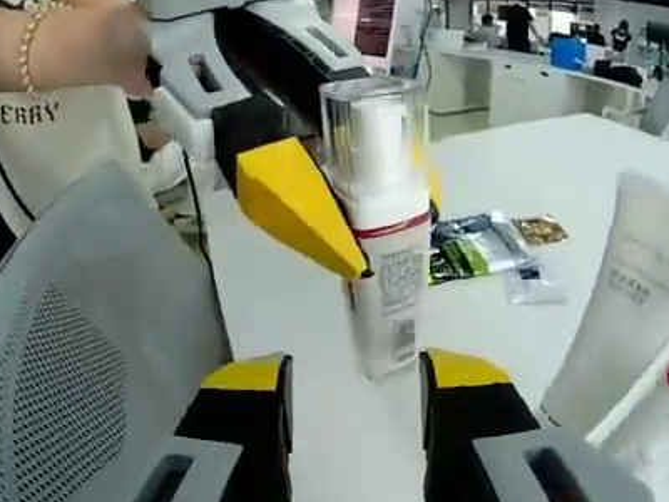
If you measured from the camera, would the point at (554,14) or the point at (559,82) be closer?
Answer: the point at (559,82)
If you measured from the camera, would the point at (153,290) or the point at (265,117) be closer?
Answer: the point at (265,117)
If you measured from the camera, would the point at (596,62) or the point at (393,51) be closer?
Answer: the point at (393,51)
Give the 3D distance separating the point at (559,82) and the point at (382,161). Answer in cm.
Answer: 276.3 centimetres
Tell me how far into the scene the point at (382,161) sits, measured from the camera. Answer in cm.
Answer: 9.6 centimetres
